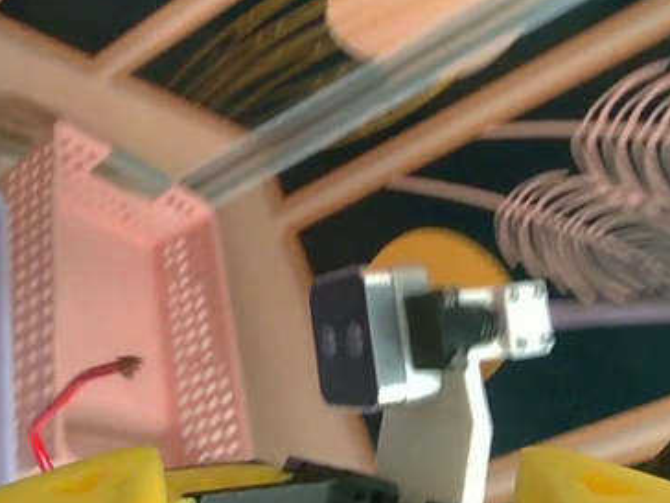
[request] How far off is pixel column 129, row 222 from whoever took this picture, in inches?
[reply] ~28.9 in
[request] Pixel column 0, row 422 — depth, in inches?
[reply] ~17.3 in
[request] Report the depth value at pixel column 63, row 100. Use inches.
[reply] ~26.2 in
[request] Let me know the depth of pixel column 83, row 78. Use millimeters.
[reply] ~647 mm
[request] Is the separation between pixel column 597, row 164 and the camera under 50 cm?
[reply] no
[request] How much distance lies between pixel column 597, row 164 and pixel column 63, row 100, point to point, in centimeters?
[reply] ~51.3 cm
